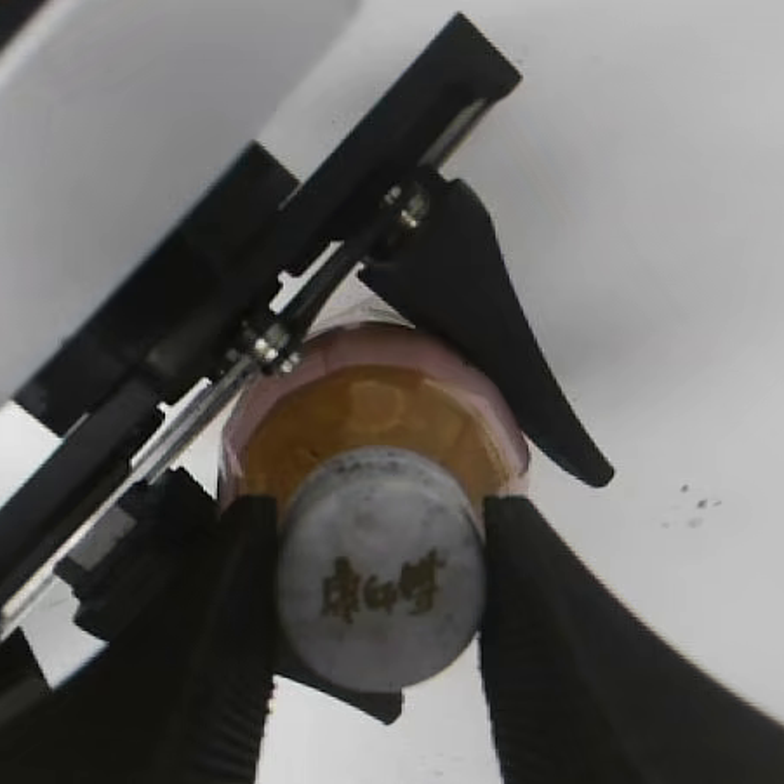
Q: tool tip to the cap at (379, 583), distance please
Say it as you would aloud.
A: one centimetre
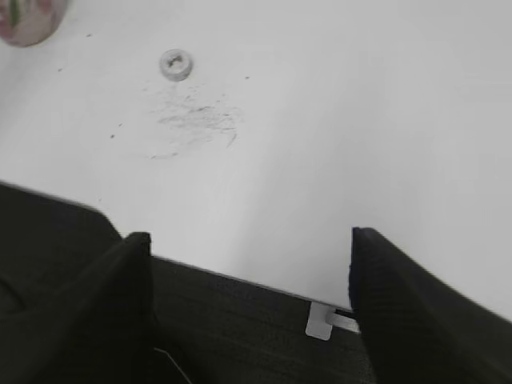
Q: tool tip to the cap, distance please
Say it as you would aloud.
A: thirty centimetres
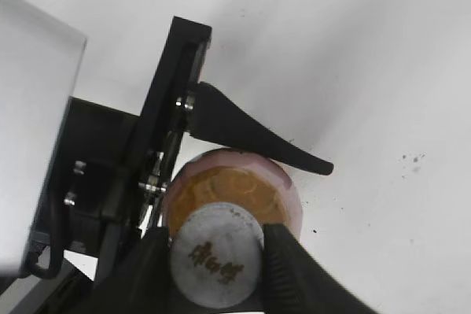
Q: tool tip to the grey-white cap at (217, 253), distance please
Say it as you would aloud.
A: one centimetre
